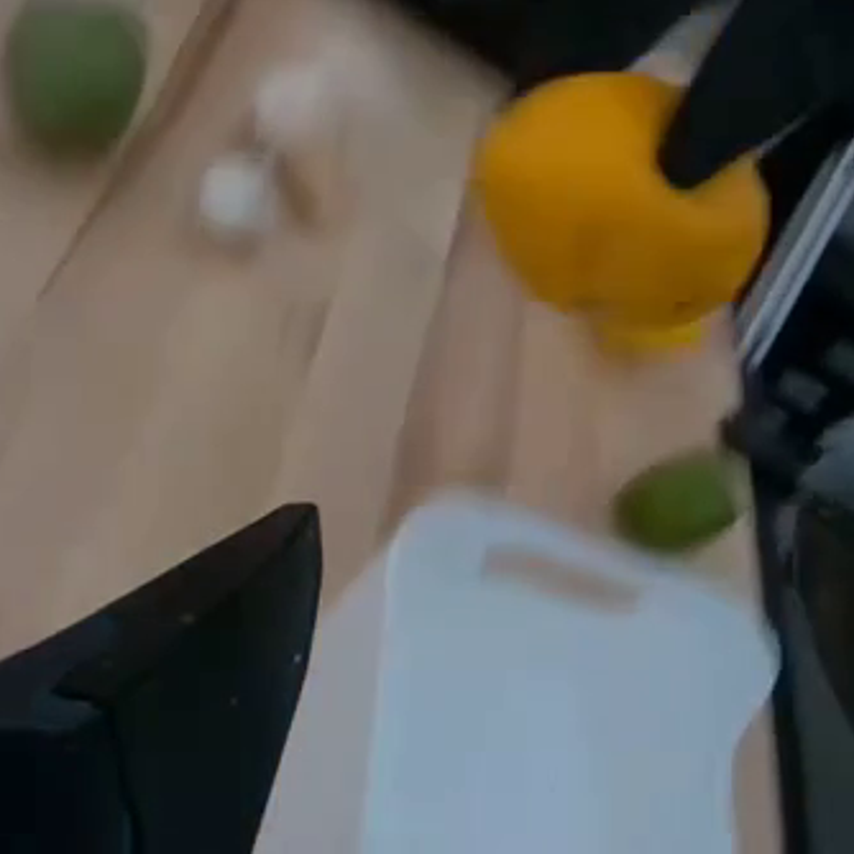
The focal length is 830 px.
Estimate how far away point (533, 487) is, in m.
0.35
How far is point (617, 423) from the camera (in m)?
0.40
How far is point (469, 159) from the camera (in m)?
0.44
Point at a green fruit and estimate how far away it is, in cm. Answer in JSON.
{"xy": [72, 57], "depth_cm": 27.5}
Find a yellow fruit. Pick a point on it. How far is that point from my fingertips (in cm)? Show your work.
Where the fingertips would meet: pixel (568, 546), depth ≈ 11.0 cm
Yellow fruit: pixel (630, 251), depth ≈ 17.1 cm
Ahead = object depth - fingertip depth = 17.1 - 11.0 = 6.1 cm
Right of the fingertips ≈ 1.9 cm
Down from the fingertips ≈ -5.0 cm
Distance = √(ahead² + right² + down²) = √(6.1² + 1.9² + (-5.0)²) = 8.1 cm
